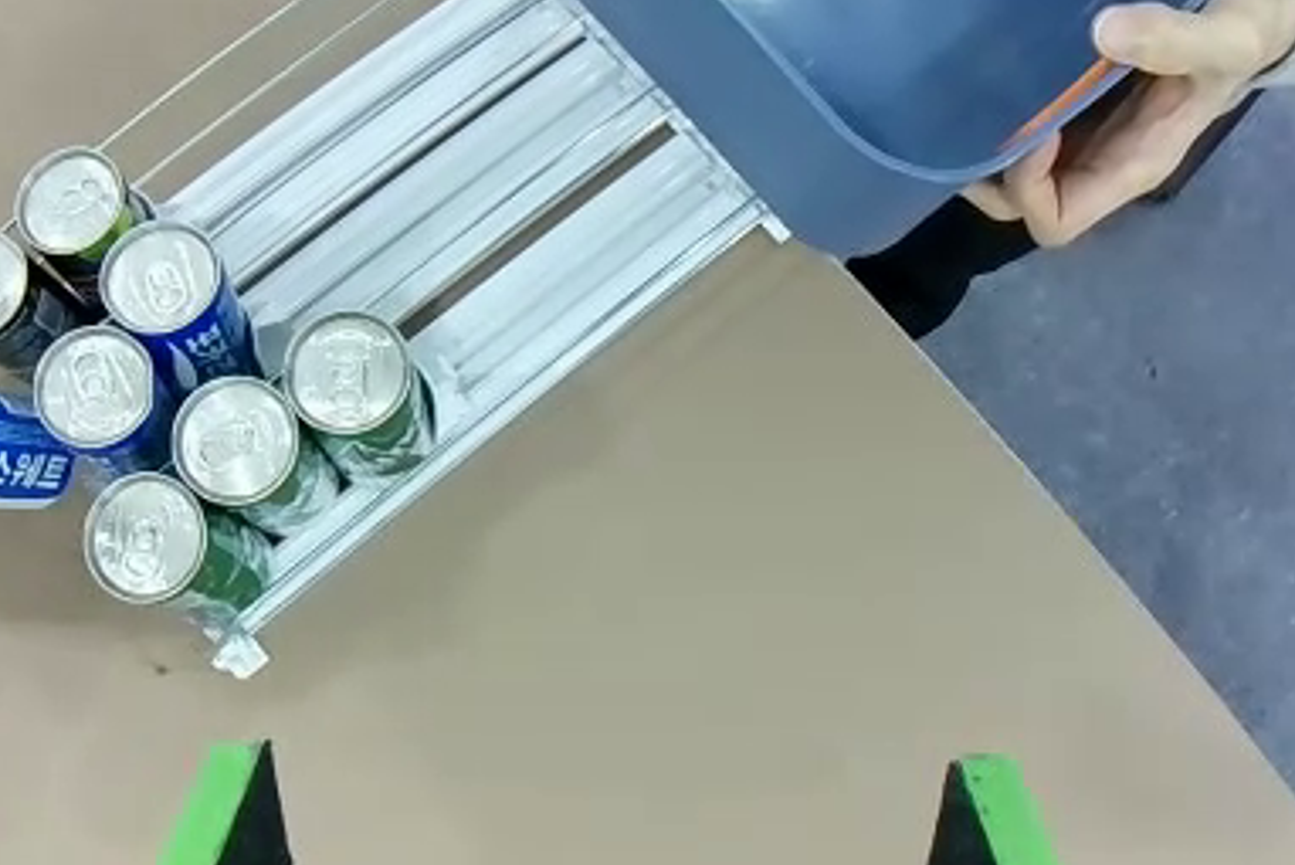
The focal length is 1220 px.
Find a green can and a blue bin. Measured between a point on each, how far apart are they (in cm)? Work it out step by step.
Green can: pixel (361, 391), depth ≈ 48.0 cm
Blue bin: pixel (866, 25), depth ≈ 44.6 cm
Offset across the image ≈ 24.2 cm
Depth offset = 48.0 - 44.6 = 3.4 cm
Straight-line distance = √(offset across the image² + depth offset²) = √(24.2² + 3.4²) = 24.4 cm
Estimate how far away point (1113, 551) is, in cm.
154.8
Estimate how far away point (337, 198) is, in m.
0.637
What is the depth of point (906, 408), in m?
0.634
